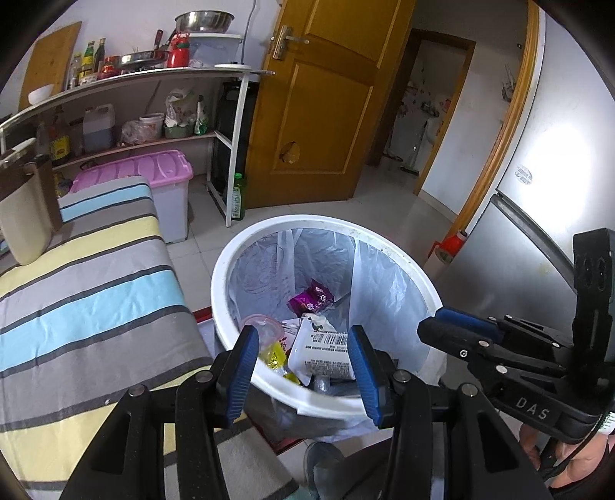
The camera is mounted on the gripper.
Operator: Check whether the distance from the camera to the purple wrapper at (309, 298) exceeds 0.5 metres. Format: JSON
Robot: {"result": false}
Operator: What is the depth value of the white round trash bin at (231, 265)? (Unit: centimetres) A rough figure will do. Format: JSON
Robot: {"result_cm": 22}
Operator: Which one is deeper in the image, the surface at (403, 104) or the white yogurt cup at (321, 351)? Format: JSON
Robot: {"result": "surface at (403, 104)"}
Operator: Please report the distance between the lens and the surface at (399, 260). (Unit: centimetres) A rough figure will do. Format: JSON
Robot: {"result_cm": 29}
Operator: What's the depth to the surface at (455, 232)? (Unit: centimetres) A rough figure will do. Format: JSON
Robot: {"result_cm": 102}
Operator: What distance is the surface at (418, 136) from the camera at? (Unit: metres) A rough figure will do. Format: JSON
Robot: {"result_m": 2.86}
